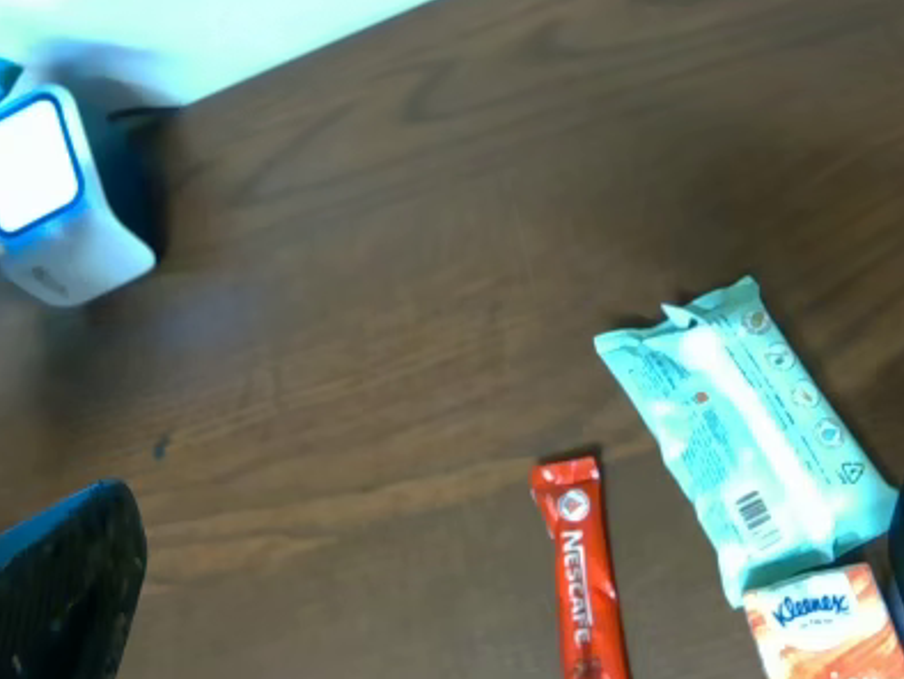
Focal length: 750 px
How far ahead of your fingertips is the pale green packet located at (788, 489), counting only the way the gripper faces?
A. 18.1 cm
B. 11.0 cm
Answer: A
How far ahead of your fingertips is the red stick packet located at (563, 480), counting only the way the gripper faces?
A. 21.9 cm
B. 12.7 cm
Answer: A
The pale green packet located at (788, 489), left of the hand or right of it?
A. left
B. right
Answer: B
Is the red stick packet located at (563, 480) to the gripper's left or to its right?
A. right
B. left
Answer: A
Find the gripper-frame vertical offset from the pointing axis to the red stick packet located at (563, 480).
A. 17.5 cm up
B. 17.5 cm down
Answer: B
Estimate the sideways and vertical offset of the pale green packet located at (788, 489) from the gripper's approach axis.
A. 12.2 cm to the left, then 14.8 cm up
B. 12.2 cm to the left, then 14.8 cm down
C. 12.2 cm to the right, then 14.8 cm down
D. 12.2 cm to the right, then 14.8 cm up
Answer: C
